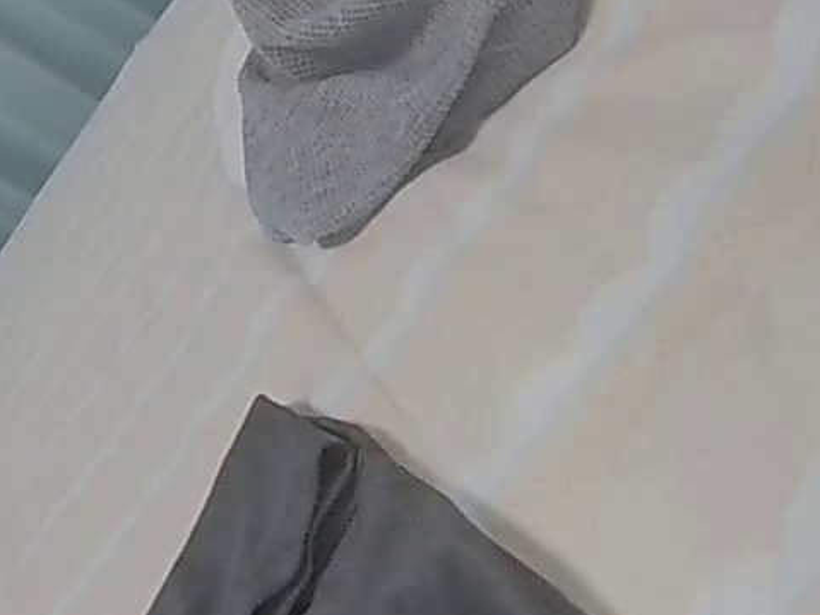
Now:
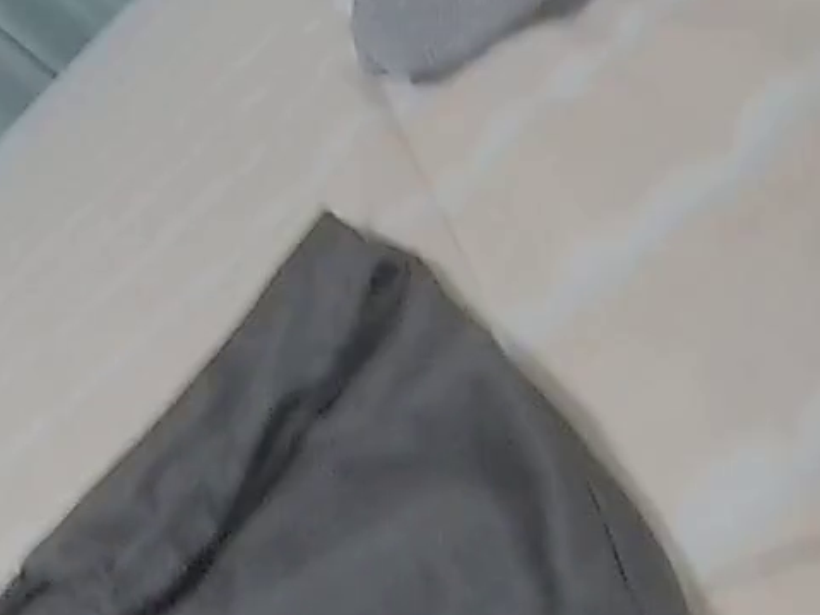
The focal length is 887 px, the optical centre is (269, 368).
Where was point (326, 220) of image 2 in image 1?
[263, 404]
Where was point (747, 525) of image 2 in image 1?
out of view
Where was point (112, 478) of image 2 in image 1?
out of view
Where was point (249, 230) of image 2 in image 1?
[190, 422]
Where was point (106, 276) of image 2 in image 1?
[62, 489]
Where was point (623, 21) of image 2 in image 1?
[513, 146]
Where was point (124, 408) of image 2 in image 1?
out of view
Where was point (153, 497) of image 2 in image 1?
out of view
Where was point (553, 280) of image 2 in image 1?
[501, 429]
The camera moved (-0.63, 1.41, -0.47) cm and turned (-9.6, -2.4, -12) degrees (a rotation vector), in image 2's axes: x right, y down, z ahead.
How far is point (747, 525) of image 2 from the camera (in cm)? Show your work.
In image 1: out of view, so can't triangulate
Depth by eye ≈ 14.3 cm
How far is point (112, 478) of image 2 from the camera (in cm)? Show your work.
In image 1: out of view, so can't triangulate
Depth by eye ≈ 29.7 cm
